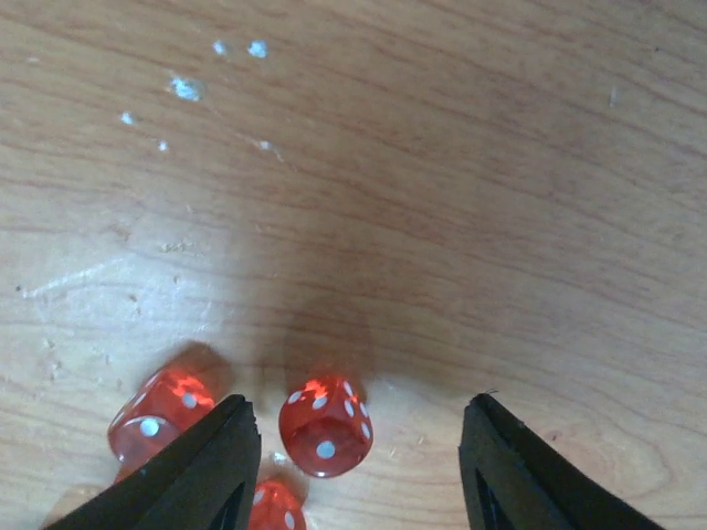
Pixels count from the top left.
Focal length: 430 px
Jaw opening for the red die near <325, 422>? Use a full sentence.
Answer:
The real width of the red die near <325, 422> is roughly 1.9 cm.
I want to know how far the red die near <325, 422> is from the camera. Use a full sentence.
Answer:
Measured from the camera, the red die near <325, 422> is 8.9 cm away.
